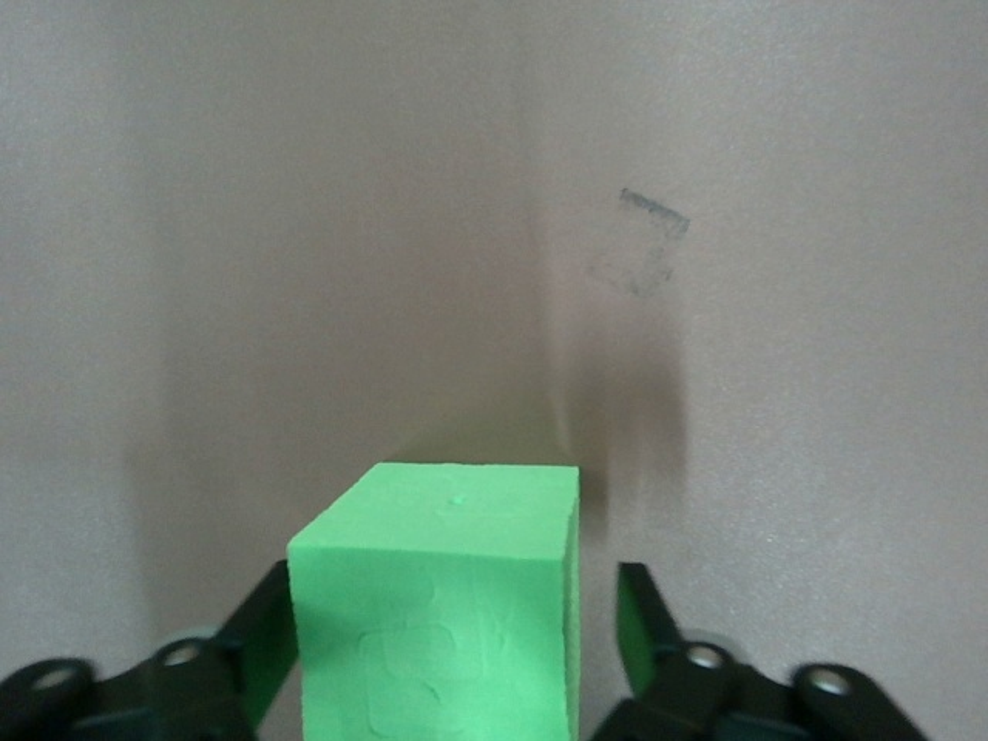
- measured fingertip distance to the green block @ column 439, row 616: 1.9 in
